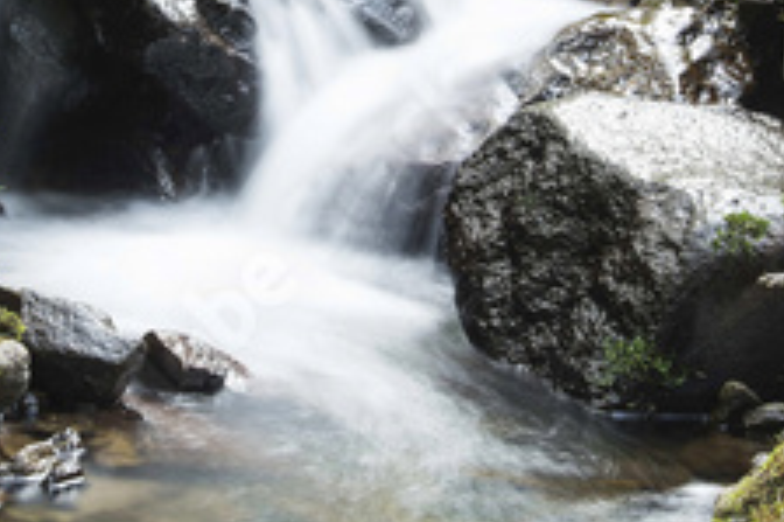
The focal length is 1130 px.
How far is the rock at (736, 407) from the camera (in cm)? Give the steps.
Edge pixels: (746, 384), (716, 425)
Actual size ~ 18.9 cm
Size in pixels = sqrt((746 - 716)**2 + (425 - 384)**2) = 51 px
Distance = focal length * actual size / size in pixels = 1130 * 18.9 / 51 = 418.8 cm
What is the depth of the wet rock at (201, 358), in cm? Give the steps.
Edge pixels: (144, 333), (247, 379)
Actual size ~ 39.8 cm
Size in pixels = sqrt((247 - 144)**2 + (379 - 333)**2) = 113 px
Distance = focal length * actual size / size in pixels = 1130 * 39.8 / 113 = 398.0 cm
